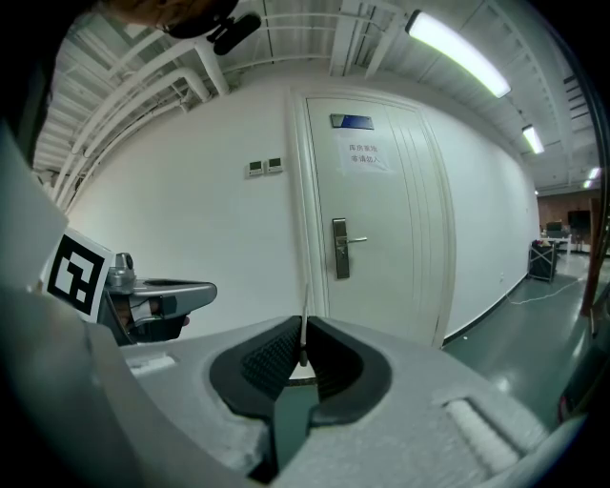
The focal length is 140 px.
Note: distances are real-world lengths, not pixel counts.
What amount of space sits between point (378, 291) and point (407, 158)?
86.1cm

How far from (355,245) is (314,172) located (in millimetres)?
461

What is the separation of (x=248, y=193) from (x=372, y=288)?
87.6 cm

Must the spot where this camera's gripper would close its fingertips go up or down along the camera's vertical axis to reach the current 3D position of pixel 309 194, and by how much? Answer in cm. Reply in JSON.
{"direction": "up", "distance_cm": 30.8}

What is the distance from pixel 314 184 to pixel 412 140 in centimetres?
79.3

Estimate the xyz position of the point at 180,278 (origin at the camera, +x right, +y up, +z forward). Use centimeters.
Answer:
(-80.6, -22.5, 73.9)

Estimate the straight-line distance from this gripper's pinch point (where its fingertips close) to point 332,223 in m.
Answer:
0.682

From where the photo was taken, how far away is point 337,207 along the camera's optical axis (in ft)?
2.462

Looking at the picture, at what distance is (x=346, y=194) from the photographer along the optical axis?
29.44 inches

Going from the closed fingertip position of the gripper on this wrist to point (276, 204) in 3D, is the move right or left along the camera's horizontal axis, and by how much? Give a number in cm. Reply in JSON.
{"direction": "left", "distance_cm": 14.9}

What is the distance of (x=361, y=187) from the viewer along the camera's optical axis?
74.7 cm

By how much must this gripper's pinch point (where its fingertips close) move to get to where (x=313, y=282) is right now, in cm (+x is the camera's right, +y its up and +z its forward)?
(4.3, -15.6, 65.0)

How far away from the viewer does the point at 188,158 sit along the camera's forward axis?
702 millimetres

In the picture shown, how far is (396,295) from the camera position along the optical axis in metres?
0.780

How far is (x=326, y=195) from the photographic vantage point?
747 millimetres

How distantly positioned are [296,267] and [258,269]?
0.680 feet

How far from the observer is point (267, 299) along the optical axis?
0.760 metres

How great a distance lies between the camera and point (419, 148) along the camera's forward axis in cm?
73.5

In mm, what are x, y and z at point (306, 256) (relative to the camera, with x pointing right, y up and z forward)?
(0, -69, 741)

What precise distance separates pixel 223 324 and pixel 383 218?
1.155m

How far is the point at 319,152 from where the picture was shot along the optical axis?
0.733 meters

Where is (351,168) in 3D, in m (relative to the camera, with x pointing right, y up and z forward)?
(0.252, 0.426, 0.741)
